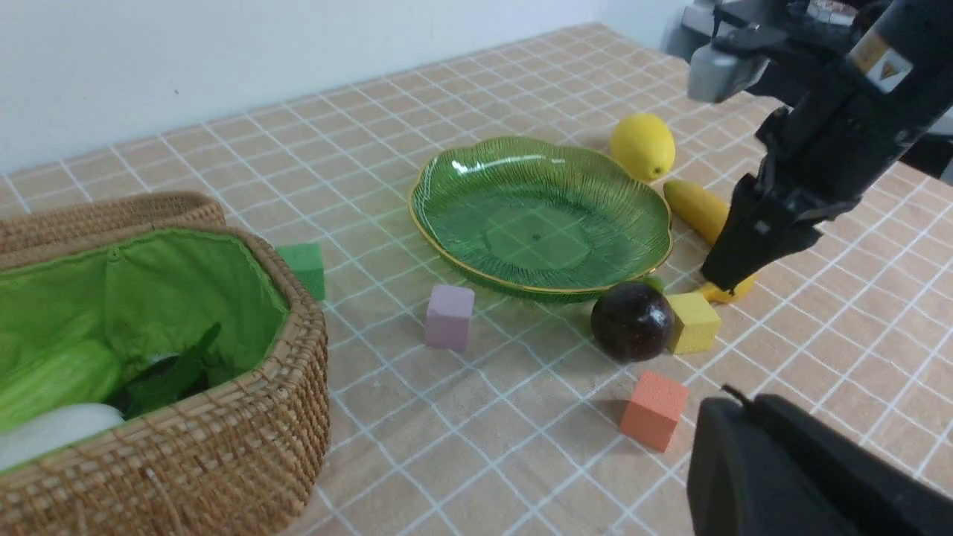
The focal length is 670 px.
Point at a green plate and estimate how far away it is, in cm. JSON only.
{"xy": [536, 216], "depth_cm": 65.8}
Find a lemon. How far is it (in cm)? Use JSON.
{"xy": [642, 146], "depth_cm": 70.1}
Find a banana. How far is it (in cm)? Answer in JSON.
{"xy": [697, 208], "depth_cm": 65.4}
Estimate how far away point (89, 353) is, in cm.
39.4
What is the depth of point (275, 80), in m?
0.759
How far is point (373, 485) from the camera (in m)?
0.434
